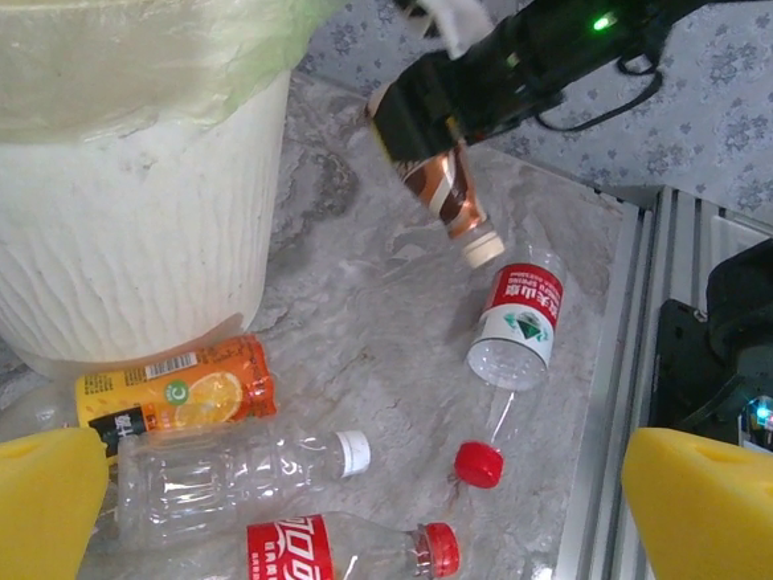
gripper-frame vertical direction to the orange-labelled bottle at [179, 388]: Down.
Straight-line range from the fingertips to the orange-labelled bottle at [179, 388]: 28 centimeters.
